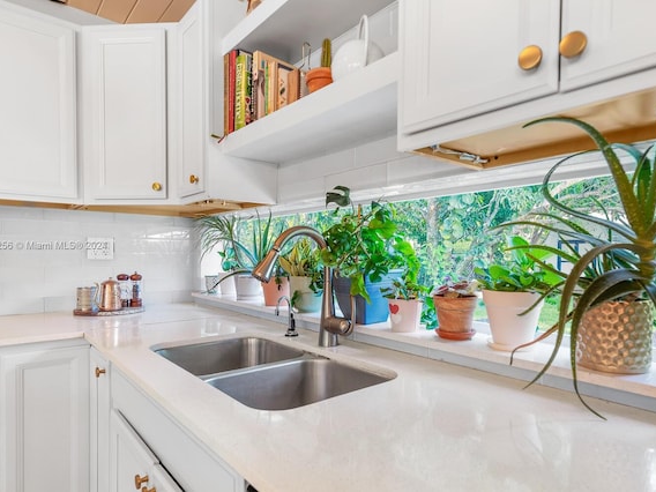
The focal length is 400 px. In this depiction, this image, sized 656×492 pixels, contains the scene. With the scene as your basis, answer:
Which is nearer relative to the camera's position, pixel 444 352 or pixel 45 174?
pixel 444 352

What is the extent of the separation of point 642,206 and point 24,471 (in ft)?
7.04

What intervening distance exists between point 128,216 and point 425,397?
2127 millimetres

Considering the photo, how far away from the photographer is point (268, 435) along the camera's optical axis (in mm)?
697

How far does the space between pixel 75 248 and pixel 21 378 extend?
0.89m

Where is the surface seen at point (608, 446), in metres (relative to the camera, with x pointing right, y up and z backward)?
(0.46, -0.33, -0.65)

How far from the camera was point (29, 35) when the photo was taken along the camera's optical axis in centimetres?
184

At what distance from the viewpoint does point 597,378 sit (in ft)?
2.67

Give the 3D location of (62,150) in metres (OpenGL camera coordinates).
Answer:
(-1.27, 0.46, -1.93)

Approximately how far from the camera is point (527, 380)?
0.98 metres

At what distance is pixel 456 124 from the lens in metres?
0.83

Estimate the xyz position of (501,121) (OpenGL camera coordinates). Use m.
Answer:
(0.33, 0.23, -0.76)

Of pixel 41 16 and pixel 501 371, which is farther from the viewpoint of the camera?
pixel 41 16

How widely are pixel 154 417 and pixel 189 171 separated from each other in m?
1.19

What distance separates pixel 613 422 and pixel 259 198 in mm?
1539

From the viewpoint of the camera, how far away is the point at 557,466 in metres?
0.59

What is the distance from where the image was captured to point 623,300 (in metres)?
0.80

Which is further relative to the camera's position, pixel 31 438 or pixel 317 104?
pixel 31 438

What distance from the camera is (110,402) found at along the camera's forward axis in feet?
4.59

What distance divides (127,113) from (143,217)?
26.7 inches

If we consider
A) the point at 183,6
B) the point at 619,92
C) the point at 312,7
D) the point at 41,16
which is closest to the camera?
the point at 619,92

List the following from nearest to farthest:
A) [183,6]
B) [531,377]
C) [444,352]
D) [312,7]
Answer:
[531,377], [444,352], [312,7], [183,6]

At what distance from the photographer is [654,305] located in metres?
0.74
